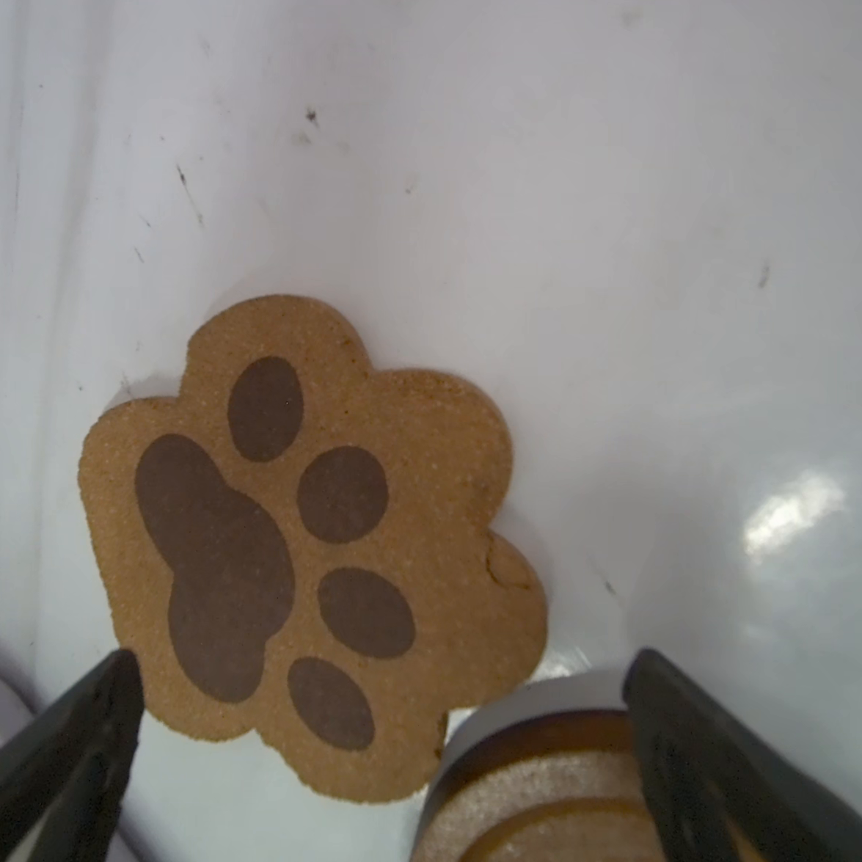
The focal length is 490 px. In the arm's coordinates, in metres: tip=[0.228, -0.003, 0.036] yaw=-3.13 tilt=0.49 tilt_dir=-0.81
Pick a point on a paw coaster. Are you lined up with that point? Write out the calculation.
Paw coaster: at (326, 607)
Where the gripper would land: (404, 616)
Gap right in the image ≈ -0.020 m
Gap up in the image ≈ -0.001 m
Image right, in the arm's axes = (cos(yaw), sin(yaw)) = (cos(-3.13), sin(-3.13)) = (-1.000, -0.012)
Image up, in the arm's axes = (-sin(yaw), cos(yaw)) = (0.012, -1.000)
Move = gap right · image right + gap up · image up = -0.020 · (-1.000, -0.012) + (-0.001) · (0.012, -1.000) = (0.020, 0.001) m
New position = tip + move = (0.228, -0.003) + (0.020, 0.001) = (0.248, -0.002) m
Length of the move = √(0.020² + 0.001²) = 0.02002 m
Lined up (within 0.02 m)? 0.02002 ≥ 0.02, so no
